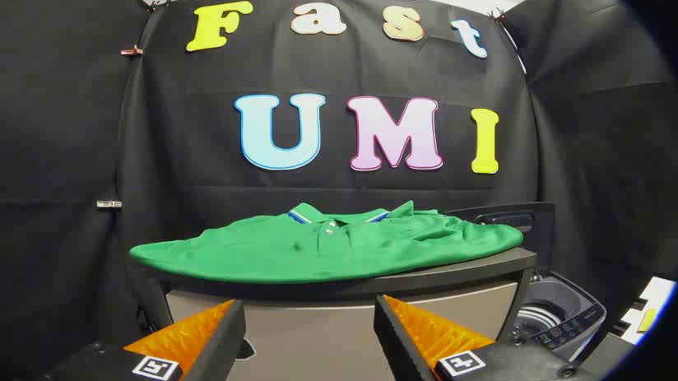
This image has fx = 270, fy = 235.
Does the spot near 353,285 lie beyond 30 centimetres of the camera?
No.
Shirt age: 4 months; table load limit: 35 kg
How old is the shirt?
4 months
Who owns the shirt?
Can't tell from the photo.
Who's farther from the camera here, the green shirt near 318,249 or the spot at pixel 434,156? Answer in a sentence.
That would be the spot at pixel 434,156.
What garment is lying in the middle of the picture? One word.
Shirt
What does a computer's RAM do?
Temporarily stores data in use
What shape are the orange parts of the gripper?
They are roughly triangular.
